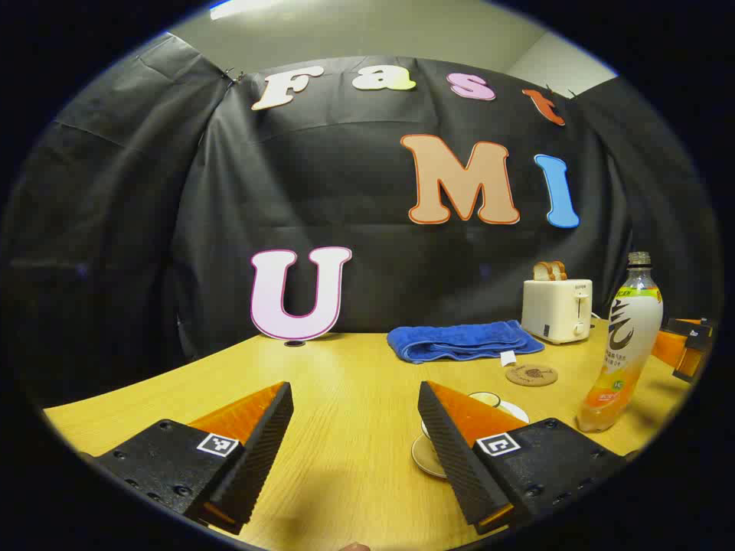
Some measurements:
Is point [393, 179] more remote from the camera than the coaster at [532, 374]?
A) No B) Yes

B)

Determine whether point [223, 342] is located at a distance greater than 27 cm from the camera.
A) No B) Yes

B)

Guess how far point [537, 181] is from the lens.
A) 54.7 cm B) 99.5 cm C) 181.2 cm D) 30.0 cm

A)

Nearer to camera: point [374, 411], or point [221, 202]?
A) point [221, 202] B) point [374, 411]

B)

What's the range from the camera to point [335, 178]?
A) 31.6 cm B) 61.6 cm C) 234.2 cm D) 120.1 cm

B)

